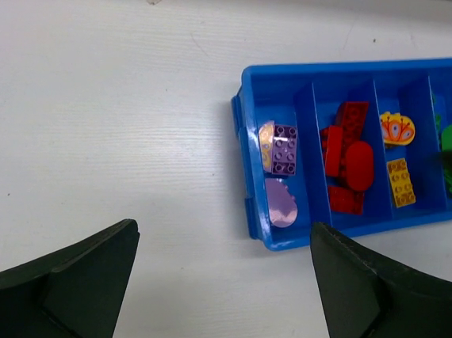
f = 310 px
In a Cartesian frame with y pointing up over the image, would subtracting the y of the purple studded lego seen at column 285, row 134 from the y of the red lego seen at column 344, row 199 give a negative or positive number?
Negative.

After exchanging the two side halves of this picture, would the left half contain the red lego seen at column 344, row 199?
Yes.

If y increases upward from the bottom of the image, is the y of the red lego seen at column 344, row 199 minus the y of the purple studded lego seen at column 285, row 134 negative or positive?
Negative.

